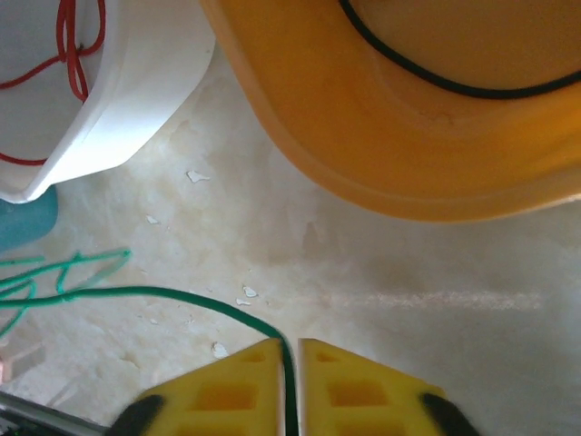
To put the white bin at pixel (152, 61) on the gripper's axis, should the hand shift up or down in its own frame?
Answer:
Up.
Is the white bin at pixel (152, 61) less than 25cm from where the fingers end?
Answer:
Yes.
